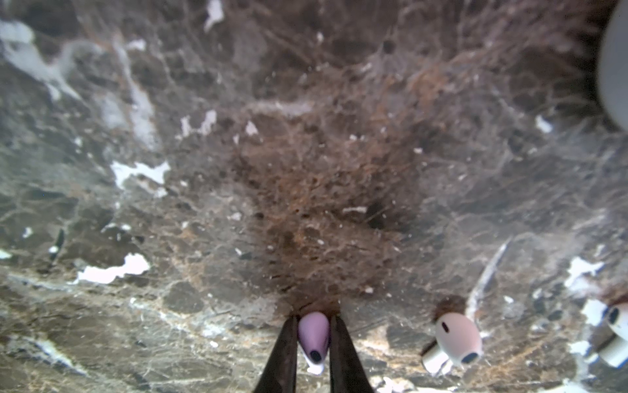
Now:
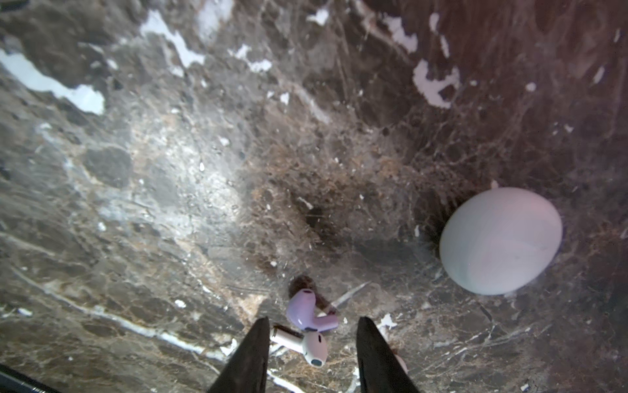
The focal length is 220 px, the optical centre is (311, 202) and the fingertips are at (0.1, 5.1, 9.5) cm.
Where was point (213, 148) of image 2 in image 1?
[233, 230]
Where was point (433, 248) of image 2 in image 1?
[596, 124]
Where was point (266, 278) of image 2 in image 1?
[373, 308]
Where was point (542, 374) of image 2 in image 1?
out of view
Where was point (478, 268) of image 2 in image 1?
out of view
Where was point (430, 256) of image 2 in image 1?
[600, 139]
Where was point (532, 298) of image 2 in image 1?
out of view
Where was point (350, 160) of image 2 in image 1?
[370, 122]
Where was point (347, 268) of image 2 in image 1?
[464, 242]
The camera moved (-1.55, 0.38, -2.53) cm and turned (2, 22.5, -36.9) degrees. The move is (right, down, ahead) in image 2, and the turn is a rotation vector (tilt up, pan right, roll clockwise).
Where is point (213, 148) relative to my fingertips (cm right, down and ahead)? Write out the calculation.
Same point in image 1: (233, 230)
Lens distortion: small
Without the rotation = (233, 230) rotated by (-2, -22.5, 36.9) degrees = (115, 147)
Disparity in x = 115 - 213 = -98 px
Pixels from centre = 115 - 311 = -196 px
Depth = (focal length · move right - pixels from centre · move ahead) / disparity = (220 · (-1.55) - (-196) · (-2.53)) / (-98) = (-341 - 495.88) / (-98) = -836.88 / (-98) = 8.5 cm
Right of the camera ≈ -3.8 cm
Down from the camera ≈ -1.9 cm
From the fingertips = (right, down, depth) - fingertips = (-3.8, -1.9, 8.5) - (0.1, 5.1, 9.5) = (-3.9, -7.0, -1.0) cm
Between the fingers? no
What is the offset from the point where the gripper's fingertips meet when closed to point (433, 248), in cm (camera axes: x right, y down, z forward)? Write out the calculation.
Same point in image 1: (596, 124)
Lens distortion: small, but non-square pixels can throw off triangulation
Depth ≈ 11.5 cm
Right of the camera = (x - centre x) · depth / focal length = (433 - 311) · 11.5 / 220 = 6.4 cm
Down from the camera = (y - centre y) · depth / focal length = (248 - 202) · 11.5 / 220 = 2.4 cm
From the fingertips = (right, down, depth) - fingertips = (6.4, 2.4, 11.5) - (0.1, 5.1, 9.5) = (6.3, -2.7, 2.0) cm
Between the fingers? no
